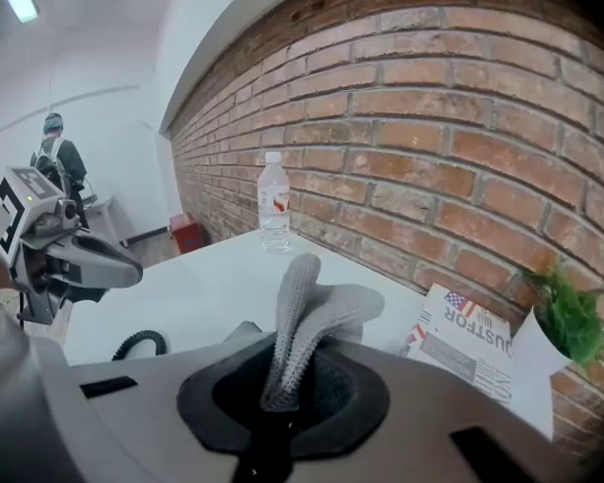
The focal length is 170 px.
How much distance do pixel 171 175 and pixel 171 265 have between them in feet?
7.843

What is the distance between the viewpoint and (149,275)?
0.965 ft

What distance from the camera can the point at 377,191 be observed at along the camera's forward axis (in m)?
0.312

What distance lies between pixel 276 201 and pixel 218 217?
0.800m

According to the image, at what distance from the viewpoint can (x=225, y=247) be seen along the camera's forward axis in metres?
0.424

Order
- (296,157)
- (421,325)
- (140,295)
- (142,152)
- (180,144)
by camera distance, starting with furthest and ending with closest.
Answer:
(142,152), (180,144), (296,157), (140,295), (421,325)

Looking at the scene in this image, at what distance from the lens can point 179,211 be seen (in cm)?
217.3

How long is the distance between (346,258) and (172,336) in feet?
1.251

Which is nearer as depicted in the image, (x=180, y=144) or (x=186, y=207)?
(x=180, y=144)

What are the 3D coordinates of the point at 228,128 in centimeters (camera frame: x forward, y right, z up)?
(61.2, -30.2, 48.6)

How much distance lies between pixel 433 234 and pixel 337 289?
25.6 centimetres

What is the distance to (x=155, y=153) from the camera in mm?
1661

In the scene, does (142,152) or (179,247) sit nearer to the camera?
(179,247)

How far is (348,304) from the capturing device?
0.338ft

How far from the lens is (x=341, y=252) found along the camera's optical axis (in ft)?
1.365

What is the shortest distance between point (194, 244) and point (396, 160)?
4.527ft

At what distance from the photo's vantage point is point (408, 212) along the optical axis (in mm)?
282

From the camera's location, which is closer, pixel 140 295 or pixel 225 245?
pixel 140 295

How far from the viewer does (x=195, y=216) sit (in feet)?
5.022

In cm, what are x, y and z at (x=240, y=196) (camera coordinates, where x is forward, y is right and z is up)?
(70.1, -26.8, 20.1)

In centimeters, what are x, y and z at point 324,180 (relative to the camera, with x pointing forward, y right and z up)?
(38.8, 5.4, 14.4)

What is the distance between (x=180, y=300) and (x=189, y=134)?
1.357 metres

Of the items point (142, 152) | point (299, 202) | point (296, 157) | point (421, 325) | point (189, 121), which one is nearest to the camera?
point (421, 325)
